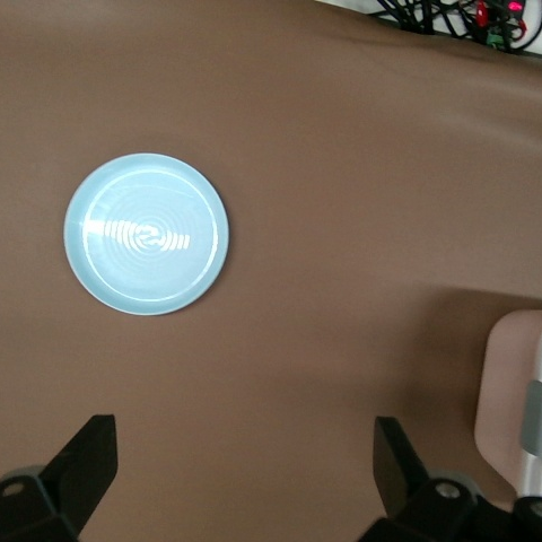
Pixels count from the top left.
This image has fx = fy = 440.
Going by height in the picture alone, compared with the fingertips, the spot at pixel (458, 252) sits higher.
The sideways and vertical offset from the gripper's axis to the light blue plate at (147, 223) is 13.6 cm left and 9.3 cm up.
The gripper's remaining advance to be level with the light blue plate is 35.7 cm.
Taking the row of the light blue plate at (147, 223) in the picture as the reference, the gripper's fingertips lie below it.
